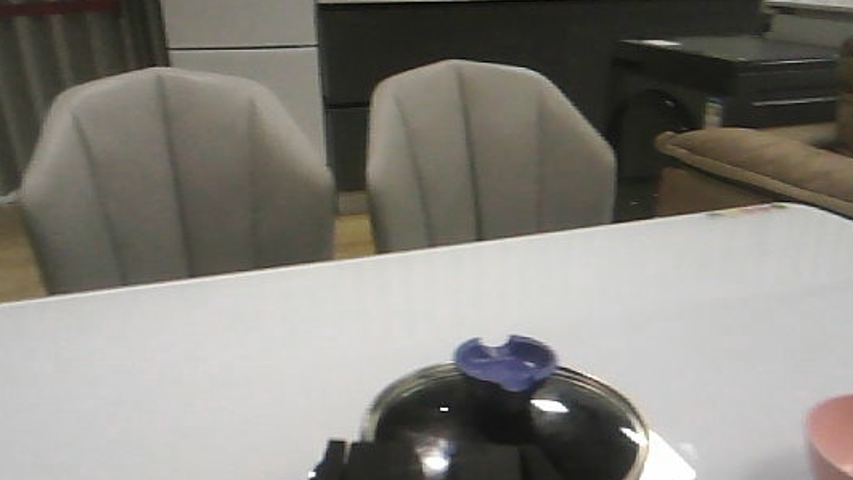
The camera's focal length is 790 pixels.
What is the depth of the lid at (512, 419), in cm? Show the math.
True size ≈ 17.0 cm
Endpoints: (368, 411), (647, 428)
Apparent size = sqrt((647 - 368)^2 + (428 - 411)^2) = 280 px
Depth = focal length * true size / apparent size = 790 * 17.0 / 280 = 48.0 cm
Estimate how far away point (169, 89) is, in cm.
133.9
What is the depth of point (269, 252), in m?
1.37
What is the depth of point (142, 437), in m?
0.63
